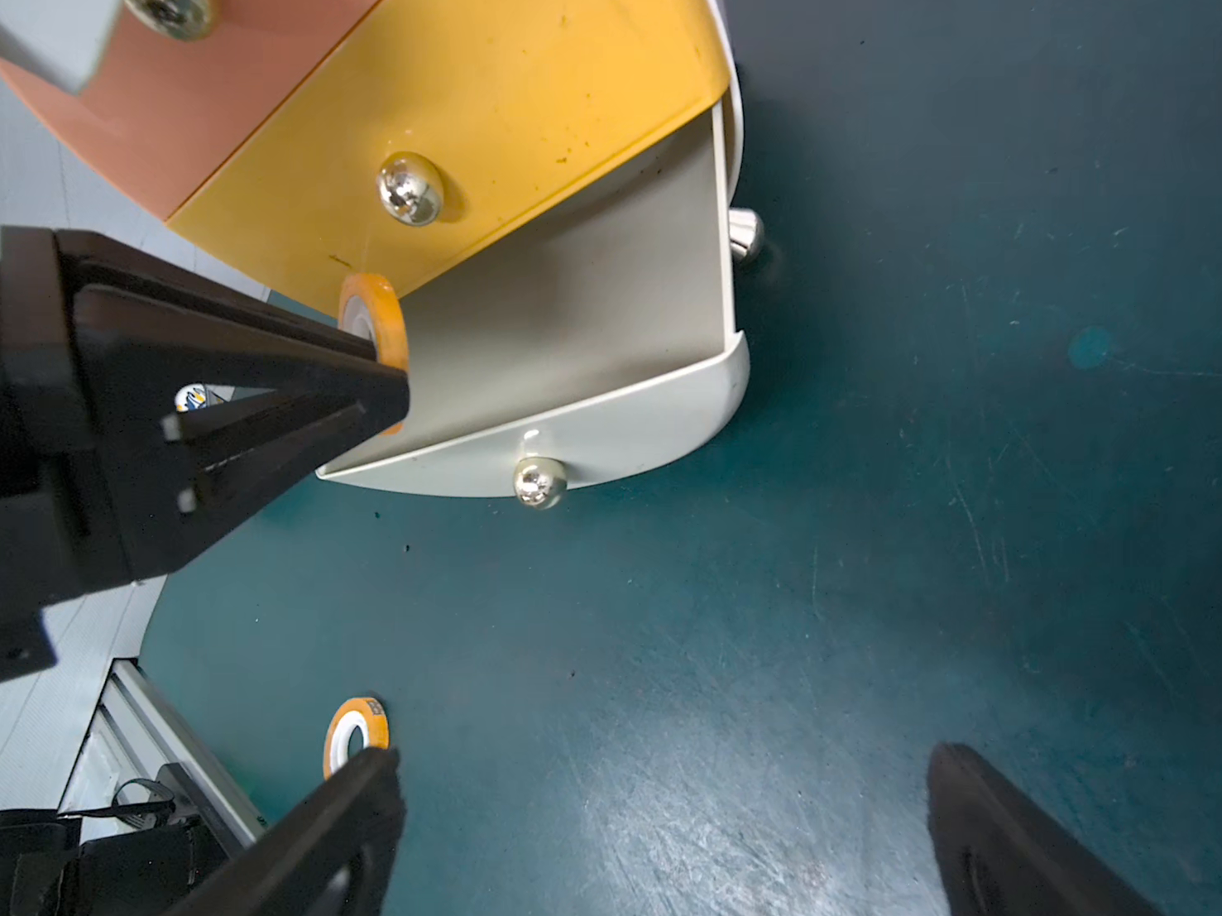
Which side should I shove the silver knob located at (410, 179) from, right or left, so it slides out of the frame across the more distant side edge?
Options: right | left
left
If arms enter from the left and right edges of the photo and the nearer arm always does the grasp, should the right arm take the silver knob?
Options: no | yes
no
